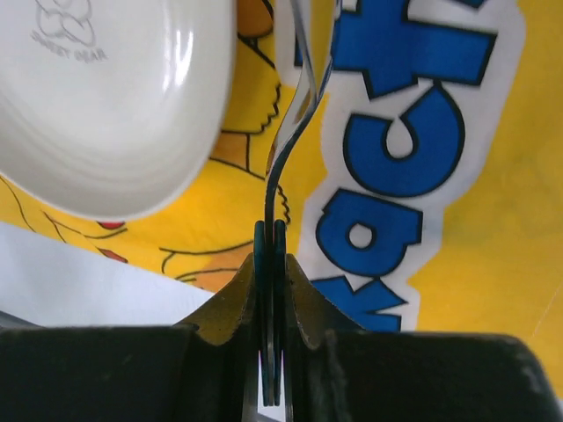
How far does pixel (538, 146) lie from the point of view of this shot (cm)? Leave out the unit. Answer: 11.6
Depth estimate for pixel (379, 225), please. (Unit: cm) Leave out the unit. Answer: 15.3
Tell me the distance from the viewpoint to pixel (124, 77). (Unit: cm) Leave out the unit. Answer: 16.1
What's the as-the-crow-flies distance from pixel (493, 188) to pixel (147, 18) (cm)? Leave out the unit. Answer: 15.4
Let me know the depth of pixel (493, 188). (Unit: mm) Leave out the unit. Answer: 128
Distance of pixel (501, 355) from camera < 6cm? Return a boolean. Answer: True
